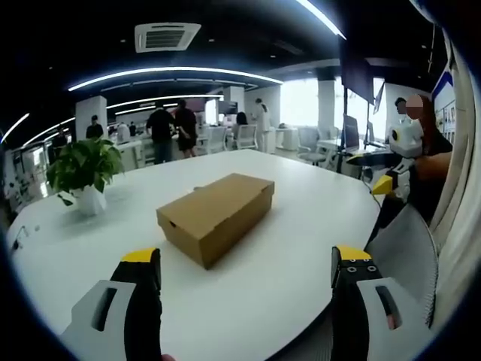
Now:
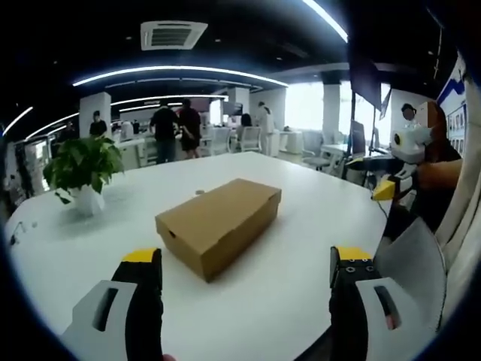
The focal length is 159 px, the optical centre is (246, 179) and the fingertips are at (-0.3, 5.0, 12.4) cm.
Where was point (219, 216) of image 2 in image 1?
[215, 207]
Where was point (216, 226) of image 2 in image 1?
[213, 215]
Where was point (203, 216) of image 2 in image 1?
[200, 207]
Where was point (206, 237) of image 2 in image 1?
[204, 225]
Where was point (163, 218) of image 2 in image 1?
[163, 211]
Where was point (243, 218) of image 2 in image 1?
[238, 208]
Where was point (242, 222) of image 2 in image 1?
[236, 211]
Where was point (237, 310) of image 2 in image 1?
[234, 294]
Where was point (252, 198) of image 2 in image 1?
[247, 190]
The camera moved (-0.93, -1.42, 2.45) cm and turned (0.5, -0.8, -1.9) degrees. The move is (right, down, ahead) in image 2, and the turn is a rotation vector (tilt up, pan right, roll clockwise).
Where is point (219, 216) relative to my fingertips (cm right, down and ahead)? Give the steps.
Match in image 1: (215, 207)
Lens distortion: small
With the camera's turn undone = (215, 207) rotated by (-0.5, 0.8, 1.9) degrees = (216, 207)
Shift in y = 207 − 216 = -9 px, too small to triangulate
Estimated depth ≈ 31.0 cm
Right of the camera ≈ -5.5 cm
Down from the camera ≈ 7.5 cm
From the fingertips = (right, down, depth) − fingertips = (-5.5, 7.5, 31.0) − (-0.3, 5.0, 12.4) = (-5.2, 2.5, 18.6) cm
Between the fingers? no
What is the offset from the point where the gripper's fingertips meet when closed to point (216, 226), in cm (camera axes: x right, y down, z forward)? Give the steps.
Match in image 1: (213, 215)
Lens distortion: small
With the camera's turn undone = (213, 215) rotated by (-0.5, 0.8, 1.9) degrees = (214, 215)
Shift in y = 215 − 226 = -11 px
Pixels from centre = 215 − 179 = 36 px
Depth = (focal length × move down − pixels from centre × move ahead) / shift = (159 × (-1.42) − 36 × 2.45) / (-11) = (-225.78 − 88.2) / (-11) = -313.98 / (-11) = 28.5 cm
Right of the camera ≈ -5.5 cm
Down from the camera ≈ 8.8 cm
From the fingertips = (right, down, depth) − fingertips = (-5.5, 8.8, 28.5) − (-0.3, 5.0, 12.4) = (-5.2, 3.8, 16.1) cm
Between the fingers? no
